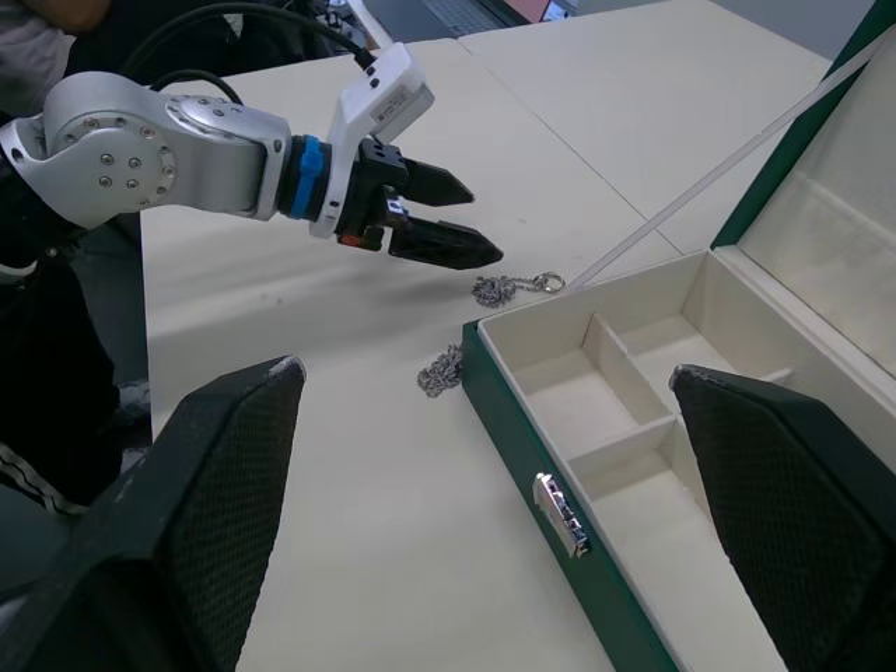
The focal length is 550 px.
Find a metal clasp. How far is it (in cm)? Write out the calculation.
Pixel: (549, 497)
Edge pixels: (536, 478), (584, 553)
Size in the image = √((584 − 536)² + (553 − 478)²) = 89 px
Real size ≈ 3.6 cm
Depth = focal length × real size / size in the image = 550 × 3.6 / 89 = 22.2 cm
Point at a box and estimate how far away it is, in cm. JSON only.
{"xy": [788, 304], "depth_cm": 30.6}
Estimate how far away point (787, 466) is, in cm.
7.1
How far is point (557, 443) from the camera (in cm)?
30.8
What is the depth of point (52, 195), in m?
0.26
